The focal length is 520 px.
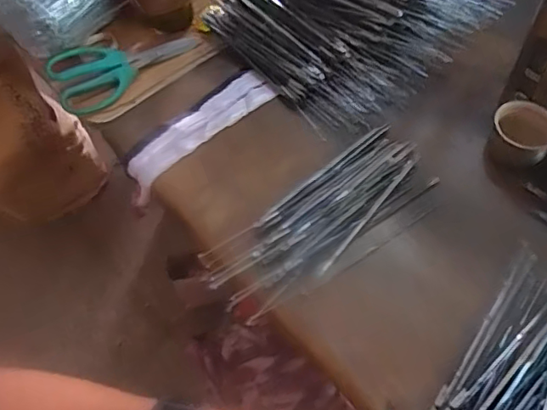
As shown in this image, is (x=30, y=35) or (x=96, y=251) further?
(x=96, y=251)

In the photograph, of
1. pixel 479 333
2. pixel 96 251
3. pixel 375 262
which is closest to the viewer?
pixel 479 333

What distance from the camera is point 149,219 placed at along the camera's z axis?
1241 millimetres

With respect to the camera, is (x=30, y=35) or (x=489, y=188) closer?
(x=489, y=188)

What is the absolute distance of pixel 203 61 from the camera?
0.680 meters

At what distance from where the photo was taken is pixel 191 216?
557mm

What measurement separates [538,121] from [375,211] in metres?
0.197

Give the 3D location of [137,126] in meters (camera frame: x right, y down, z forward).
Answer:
(-0.164, -0.096, 0.649)

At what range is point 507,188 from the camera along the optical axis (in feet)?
1.762

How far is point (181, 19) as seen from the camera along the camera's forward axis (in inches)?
28.06

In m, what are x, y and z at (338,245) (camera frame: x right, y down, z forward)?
(0.066, 0.041, 0.519)

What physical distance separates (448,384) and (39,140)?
97.4 centimetres

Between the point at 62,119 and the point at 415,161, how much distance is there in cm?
91.1

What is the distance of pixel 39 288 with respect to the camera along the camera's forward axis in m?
1.244

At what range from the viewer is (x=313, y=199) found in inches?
21.28

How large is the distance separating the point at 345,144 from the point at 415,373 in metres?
0.256

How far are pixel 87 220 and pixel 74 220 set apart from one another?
4.0 cm

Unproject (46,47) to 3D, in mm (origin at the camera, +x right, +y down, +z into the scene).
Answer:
(-275, -193, 657)

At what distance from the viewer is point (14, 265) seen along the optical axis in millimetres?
1264

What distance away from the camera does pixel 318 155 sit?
22.85 inches

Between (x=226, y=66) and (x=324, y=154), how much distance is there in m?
0.188

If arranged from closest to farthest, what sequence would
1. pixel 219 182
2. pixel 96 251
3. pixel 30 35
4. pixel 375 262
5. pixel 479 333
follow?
pixel 479 333 < pixel 375 262 < pixel 219 182 < pixel 30 35 < pixel 96 251
